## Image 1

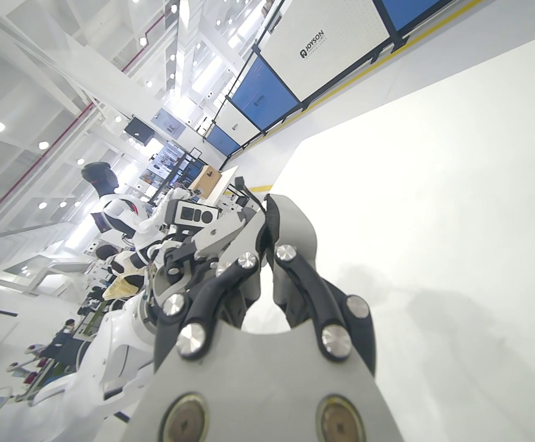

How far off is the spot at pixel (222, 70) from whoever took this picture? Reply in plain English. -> Close to 4.66 metres.
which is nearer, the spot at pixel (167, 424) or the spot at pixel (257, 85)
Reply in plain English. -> The spot at pixel (167, 424) is closer to the camera.
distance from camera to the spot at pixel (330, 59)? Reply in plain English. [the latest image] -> Somewhere near 2.34 metres.
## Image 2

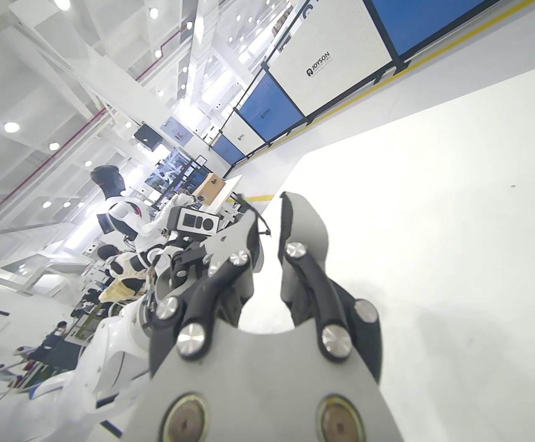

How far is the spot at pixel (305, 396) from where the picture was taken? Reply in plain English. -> 0.05 metres, roughly.
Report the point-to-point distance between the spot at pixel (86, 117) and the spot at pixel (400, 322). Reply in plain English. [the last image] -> Roughly 5.63 metres.
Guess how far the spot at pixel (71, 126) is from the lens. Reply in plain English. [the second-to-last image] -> 3.59 metres from the camera.
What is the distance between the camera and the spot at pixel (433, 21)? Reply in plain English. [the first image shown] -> Its depth is about 1.71 metres.
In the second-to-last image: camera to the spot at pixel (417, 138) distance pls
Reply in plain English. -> Around 0.32 metres.
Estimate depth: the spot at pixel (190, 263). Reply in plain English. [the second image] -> 0.17 metres from the camera.
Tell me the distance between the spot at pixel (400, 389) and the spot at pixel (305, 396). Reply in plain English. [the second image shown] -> I get 0.22 metres.
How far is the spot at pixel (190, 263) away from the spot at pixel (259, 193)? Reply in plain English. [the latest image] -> That's roughly 2.81 metres.
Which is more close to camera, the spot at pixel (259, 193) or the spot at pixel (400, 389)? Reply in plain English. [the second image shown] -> The spot at pixel (400, 389) sits closer.
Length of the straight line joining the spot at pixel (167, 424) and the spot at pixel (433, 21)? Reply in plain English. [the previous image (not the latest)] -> roughly 2.82 metres
